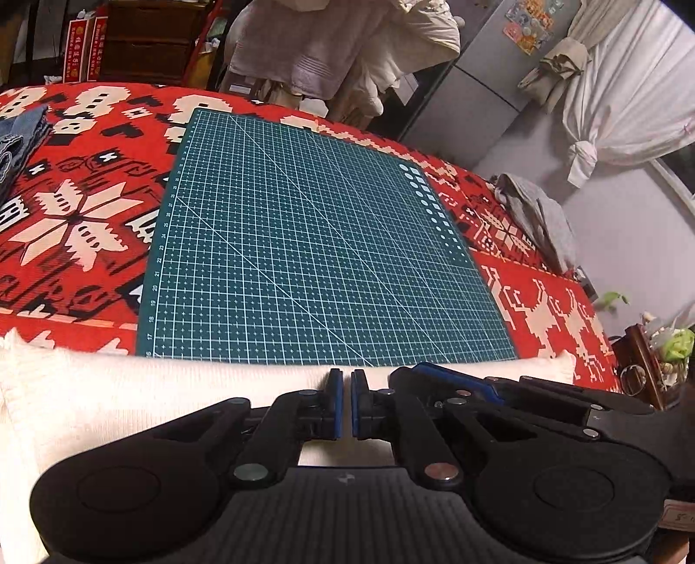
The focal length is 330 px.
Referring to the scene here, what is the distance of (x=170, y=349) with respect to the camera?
0.480ft

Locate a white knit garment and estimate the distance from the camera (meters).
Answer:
[130, 391], 0.115 meters

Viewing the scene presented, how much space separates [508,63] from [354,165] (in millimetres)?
1457

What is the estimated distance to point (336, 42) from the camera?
583 mm

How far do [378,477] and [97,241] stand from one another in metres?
0.204

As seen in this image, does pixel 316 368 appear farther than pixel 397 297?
No

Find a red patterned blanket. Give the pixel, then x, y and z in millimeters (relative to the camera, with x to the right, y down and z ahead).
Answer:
(78, 260), at (-161, -25, 143)

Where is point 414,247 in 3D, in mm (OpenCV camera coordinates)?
(62, -51, 292)

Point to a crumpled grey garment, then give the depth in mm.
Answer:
[534,212], 446 mm

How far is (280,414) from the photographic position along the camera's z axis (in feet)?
0.283

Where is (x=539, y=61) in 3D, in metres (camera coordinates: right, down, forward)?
(0.948, -1.193, 1.043)

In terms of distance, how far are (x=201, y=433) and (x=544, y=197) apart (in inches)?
22.28

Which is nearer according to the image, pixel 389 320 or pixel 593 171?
pixel 389 320

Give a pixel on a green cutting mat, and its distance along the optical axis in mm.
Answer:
(326, 238), 245 mm

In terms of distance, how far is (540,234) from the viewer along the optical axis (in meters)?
0.450

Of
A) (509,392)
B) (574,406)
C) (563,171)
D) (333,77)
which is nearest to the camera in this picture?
(574,406)

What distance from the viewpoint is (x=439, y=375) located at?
0.475 feet

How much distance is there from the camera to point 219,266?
0.188 m

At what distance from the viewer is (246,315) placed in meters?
0.178

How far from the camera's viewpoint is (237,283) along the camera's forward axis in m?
0.187

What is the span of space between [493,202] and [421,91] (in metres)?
1.171
